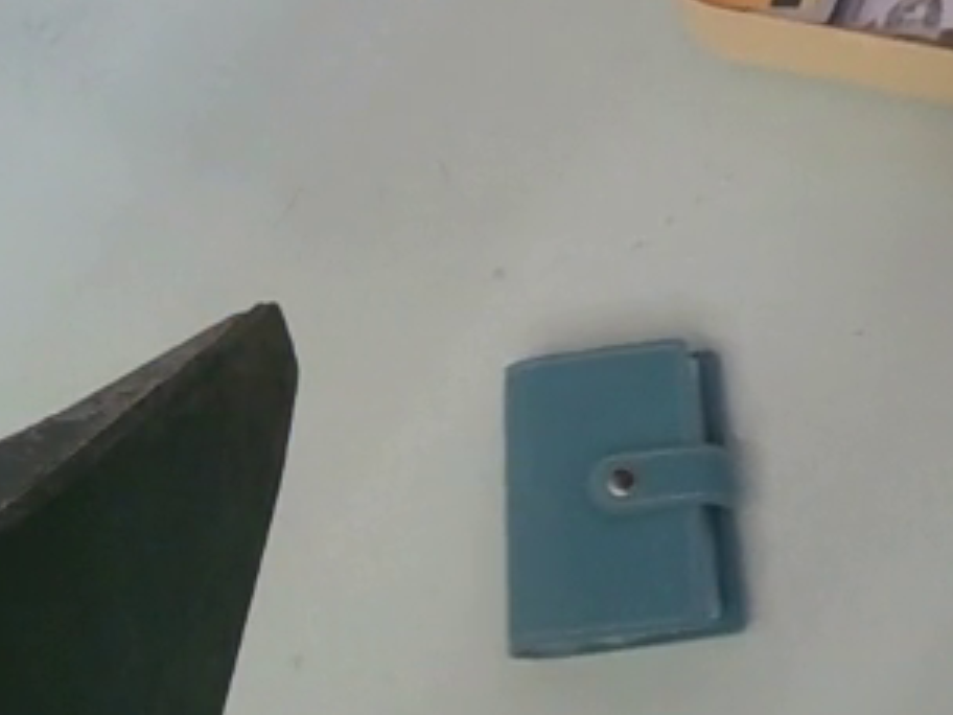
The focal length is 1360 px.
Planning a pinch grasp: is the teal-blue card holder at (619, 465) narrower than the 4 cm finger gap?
No.
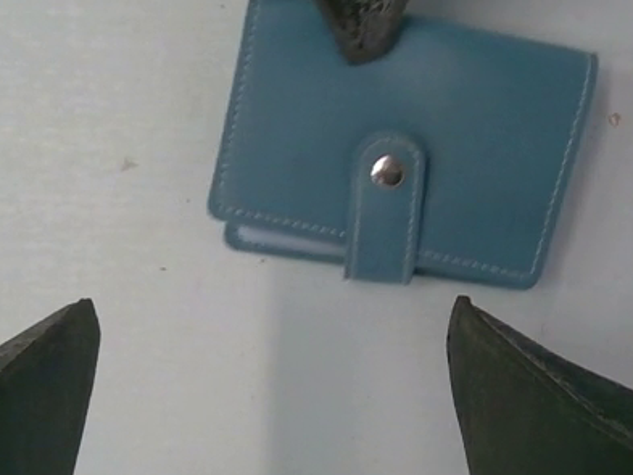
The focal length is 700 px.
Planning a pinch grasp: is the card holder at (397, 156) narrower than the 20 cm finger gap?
Yes.
